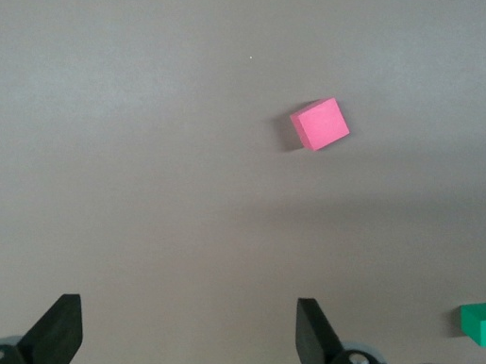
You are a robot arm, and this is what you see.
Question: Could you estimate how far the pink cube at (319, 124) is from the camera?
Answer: Depth: 0.54 m.

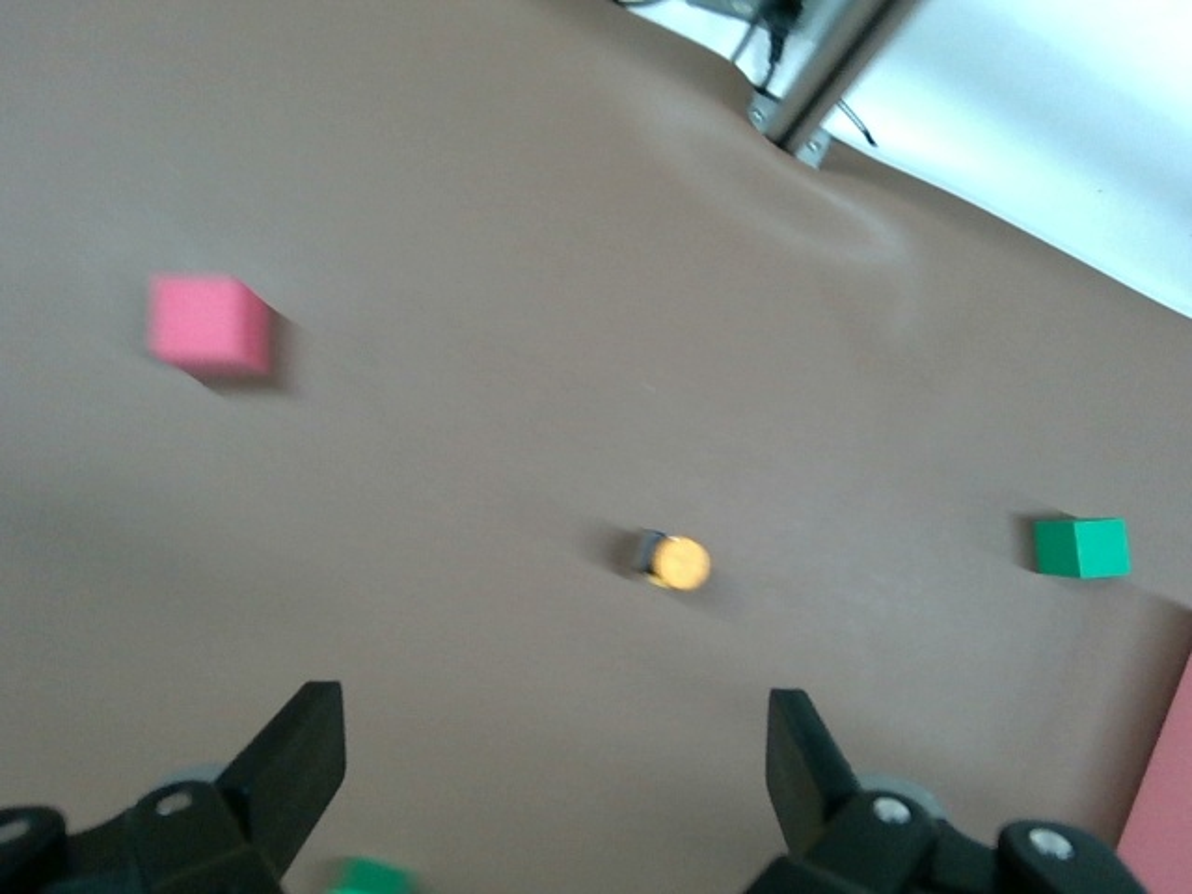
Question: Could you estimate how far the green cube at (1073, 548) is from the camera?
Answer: Depth: 0.63 m.

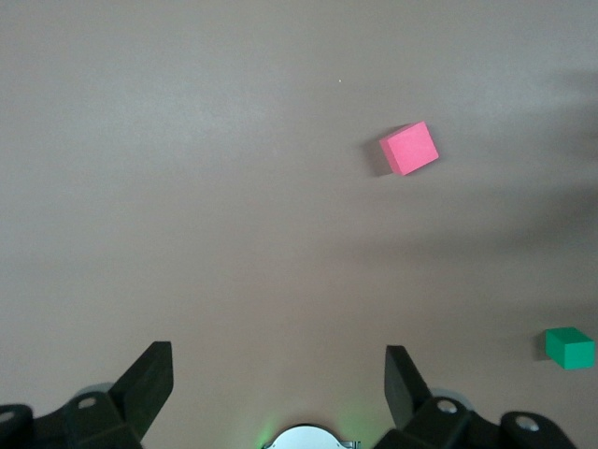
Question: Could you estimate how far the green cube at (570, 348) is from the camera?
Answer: Depth: 0.61 m.

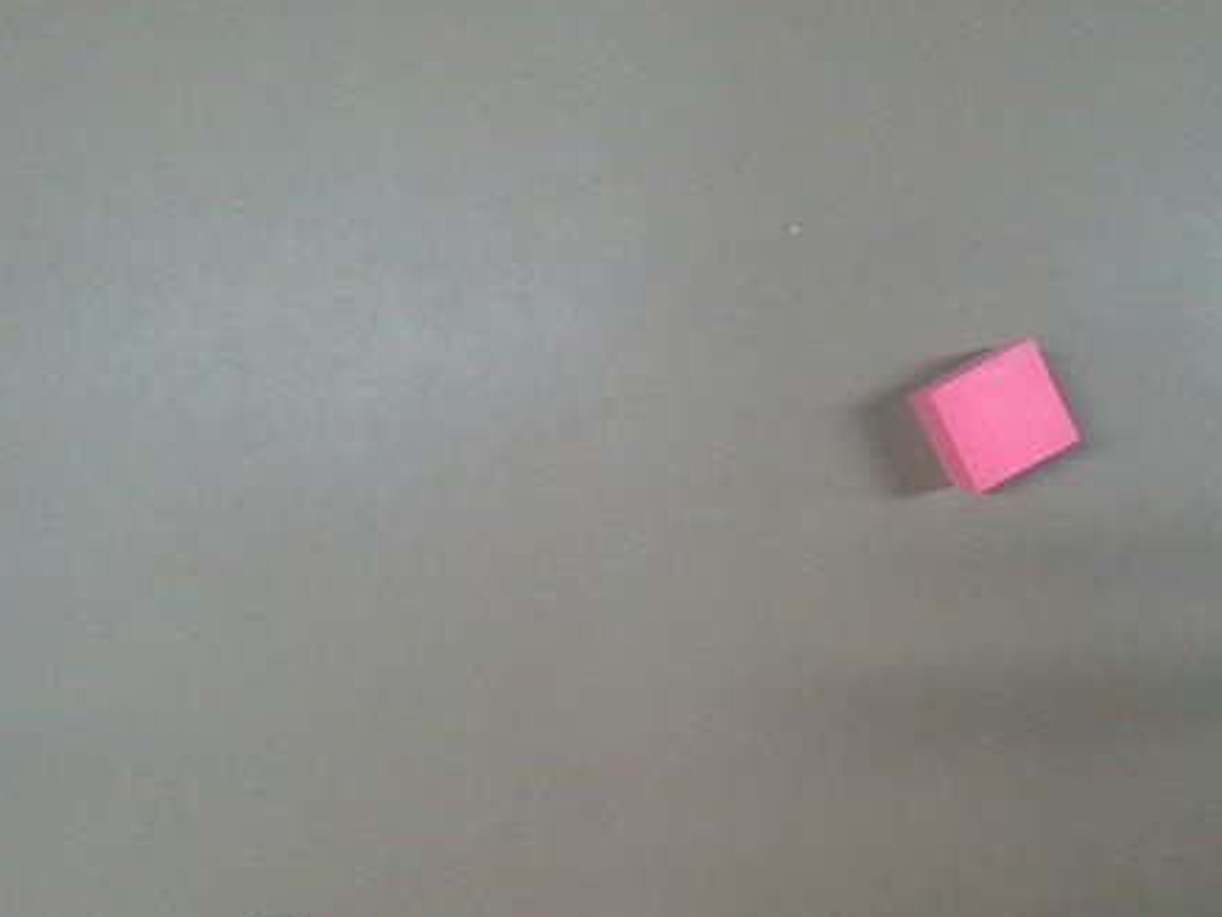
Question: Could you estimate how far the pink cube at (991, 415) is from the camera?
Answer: Depth: 0.56 m.

